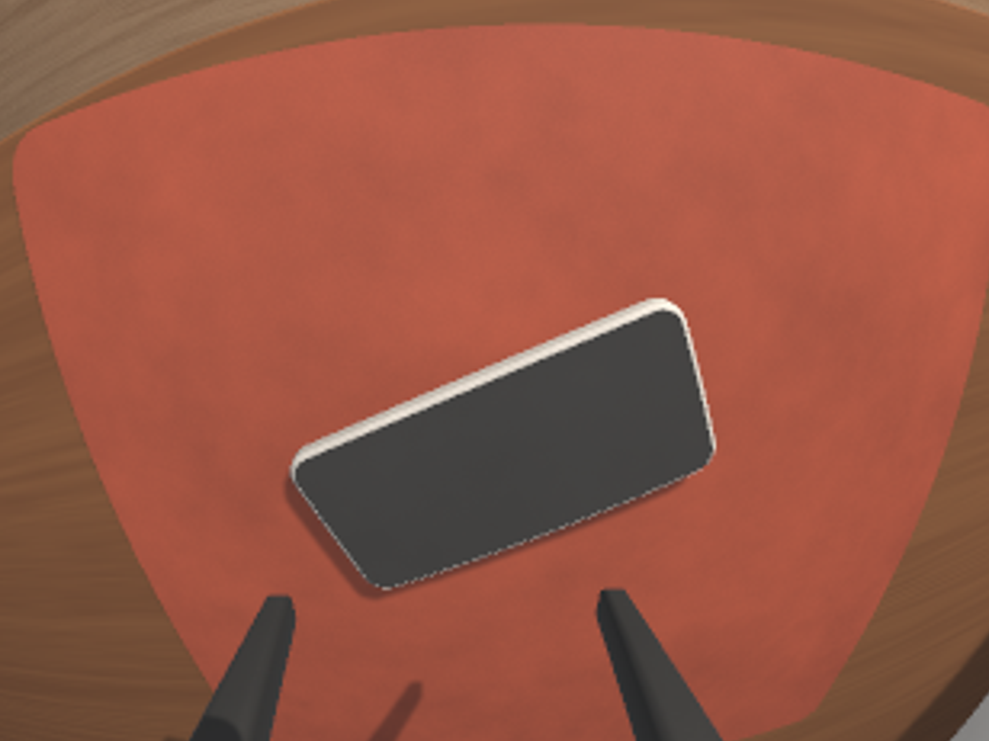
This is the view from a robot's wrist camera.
Say whether the phone is left of the gripper.
(1) No
(2) Yes
1

How far is pixel (1,364) from my fingertips?
(1) 91.1 cm
(2) 20.0 cm
(3) 9.4 cm
(4) 42.7 cm
2

What translation, sideways and vertical only, points the jaws at pixel (377,299)?
(1) left 1.9 cm, then up 6.5 cm
(2) left 1.9 cm, then down 6.5 cm
1

In which lateral direction, left or right, does pixel (740,437) sit relative to the gripper?
(1) left
(2) right
2

How far forward, along the gripper's axis, is the phone from the tips of the jaws?
(1) 50.5 cm
(2) 24.5 cm
(3) 5.8 cm
(4) 11.9 cm
3

